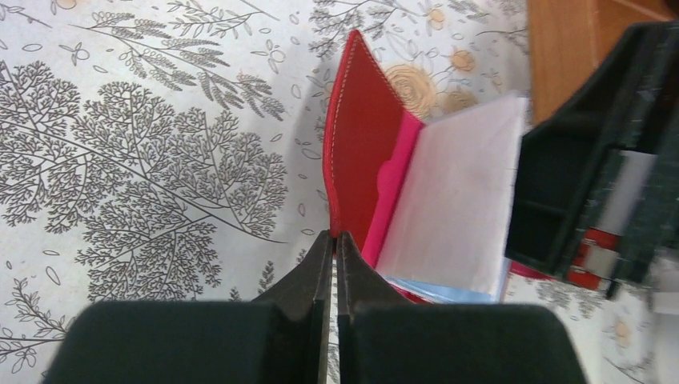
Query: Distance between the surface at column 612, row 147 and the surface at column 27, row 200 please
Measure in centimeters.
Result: Roughly 23.4 centimeters in a straight line.
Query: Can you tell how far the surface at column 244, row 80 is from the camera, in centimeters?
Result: That's 19.1 centimeters.
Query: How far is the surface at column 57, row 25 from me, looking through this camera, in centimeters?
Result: 16.9 centimeters.
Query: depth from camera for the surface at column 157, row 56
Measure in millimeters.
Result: It's roughly 180 millimeters from the lens.
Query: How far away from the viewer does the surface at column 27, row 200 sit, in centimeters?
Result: It's about 14.8 centimeters away.
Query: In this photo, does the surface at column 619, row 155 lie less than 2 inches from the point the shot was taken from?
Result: no
